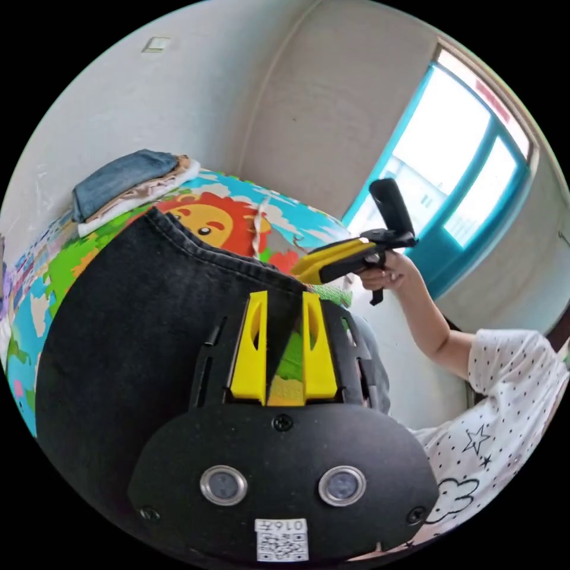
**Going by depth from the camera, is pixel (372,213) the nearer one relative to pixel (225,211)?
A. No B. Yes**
A

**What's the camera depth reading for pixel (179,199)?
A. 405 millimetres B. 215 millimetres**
A

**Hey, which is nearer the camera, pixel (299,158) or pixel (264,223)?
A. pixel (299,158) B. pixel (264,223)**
B

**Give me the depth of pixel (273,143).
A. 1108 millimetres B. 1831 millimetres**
A

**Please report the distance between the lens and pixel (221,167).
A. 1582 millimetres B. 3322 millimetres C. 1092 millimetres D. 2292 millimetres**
C

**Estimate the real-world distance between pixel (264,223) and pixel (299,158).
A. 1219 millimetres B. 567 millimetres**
A

